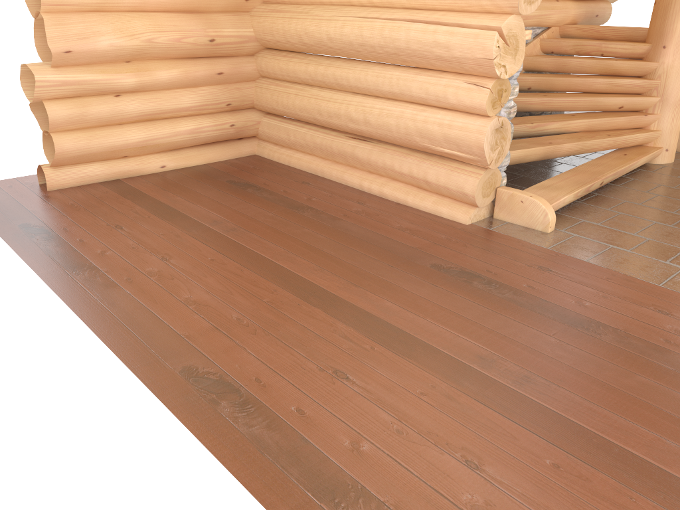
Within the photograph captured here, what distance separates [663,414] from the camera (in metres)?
2.70

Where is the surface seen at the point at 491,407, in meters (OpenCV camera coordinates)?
(0.70, 0.71, 2.72)

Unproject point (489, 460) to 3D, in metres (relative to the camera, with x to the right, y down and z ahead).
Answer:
(0.61, 0.84, 2.41)

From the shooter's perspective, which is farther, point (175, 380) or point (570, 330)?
point (570, 330)

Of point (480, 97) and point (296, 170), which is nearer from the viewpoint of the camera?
point (480, 97)

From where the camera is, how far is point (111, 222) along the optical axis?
483 centimetres

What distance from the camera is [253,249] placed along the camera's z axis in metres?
4.36

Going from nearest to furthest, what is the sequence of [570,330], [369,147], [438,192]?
1. [570,330]
2. [438,192]
3. [369,147]

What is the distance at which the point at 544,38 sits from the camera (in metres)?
7.07

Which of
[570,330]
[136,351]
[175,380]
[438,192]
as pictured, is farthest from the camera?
[438,192]

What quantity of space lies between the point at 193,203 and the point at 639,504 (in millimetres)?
4172

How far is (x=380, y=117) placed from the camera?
5.34m

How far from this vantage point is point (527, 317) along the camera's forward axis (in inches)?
138

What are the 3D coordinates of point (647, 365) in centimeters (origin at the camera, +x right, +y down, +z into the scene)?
(160, 57, 306)

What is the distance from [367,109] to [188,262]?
2335 millimetres

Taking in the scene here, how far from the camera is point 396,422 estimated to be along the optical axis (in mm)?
2619

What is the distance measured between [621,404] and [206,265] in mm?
2688

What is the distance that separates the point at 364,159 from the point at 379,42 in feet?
3.63

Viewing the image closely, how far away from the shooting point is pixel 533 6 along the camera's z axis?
4.35 meters

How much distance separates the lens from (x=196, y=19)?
19.5ft

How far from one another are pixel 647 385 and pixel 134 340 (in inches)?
104

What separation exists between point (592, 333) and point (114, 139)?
4642 mm

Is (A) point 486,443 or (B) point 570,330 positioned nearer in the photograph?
(A) point 486,443
